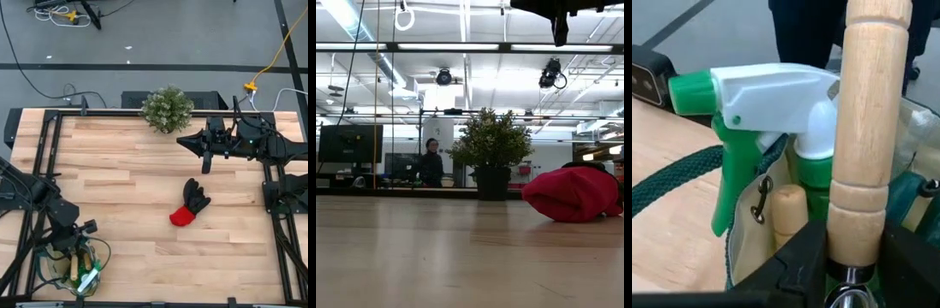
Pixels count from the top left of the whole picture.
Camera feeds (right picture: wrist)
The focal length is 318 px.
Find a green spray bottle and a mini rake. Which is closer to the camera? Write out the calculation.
Green spray bottle: pixel (772, 127), depth ≈ 13.2 cm
Mini rake: pixel (867, 127), depth ≈ 9.1 cm
Depths: 9.1 < 13.2
Answer: mini rake
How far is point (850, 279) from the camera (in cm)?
10.0
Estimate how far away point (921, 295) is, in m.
0.066
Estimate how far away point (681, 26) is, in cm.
182.6
